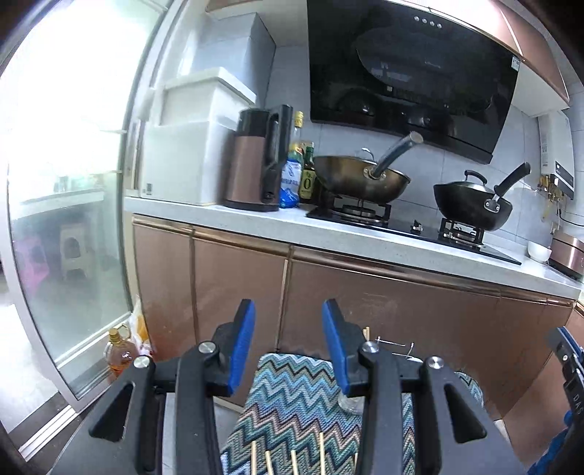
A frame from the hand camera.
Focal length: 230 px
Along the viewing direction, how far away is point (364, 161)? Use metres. Approx. 0.524 metres.
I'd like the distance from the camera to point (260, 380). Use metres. Approx. 0.433 metres.
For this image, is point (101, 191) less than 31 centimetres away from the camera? No.
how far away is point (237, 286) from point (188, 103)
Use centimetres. Approx. 50.6 centimetres.
